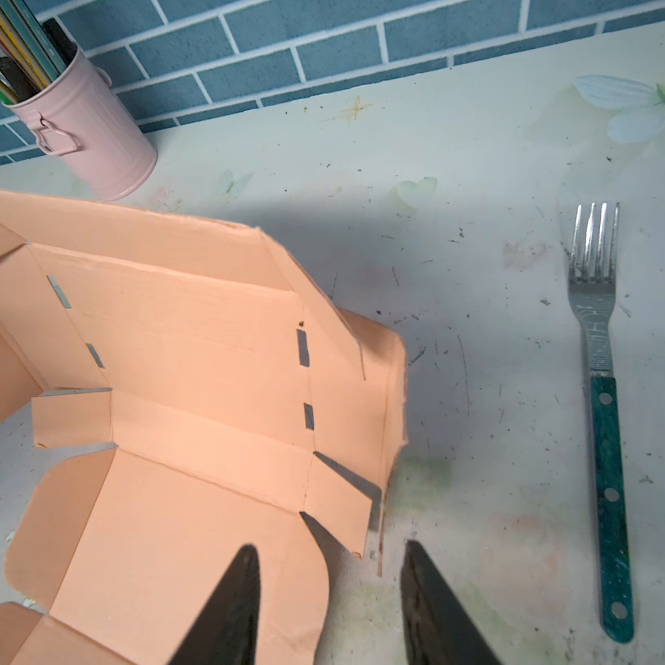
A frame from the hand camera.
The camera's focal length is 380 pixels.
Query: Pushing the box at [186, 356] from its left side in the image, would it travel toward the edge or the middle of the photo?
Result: the middle
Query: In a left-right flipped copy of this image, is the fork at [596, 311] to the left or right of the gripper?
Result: left
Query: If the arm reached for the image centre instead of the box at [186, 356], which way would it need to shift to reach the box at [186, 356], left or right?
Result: left
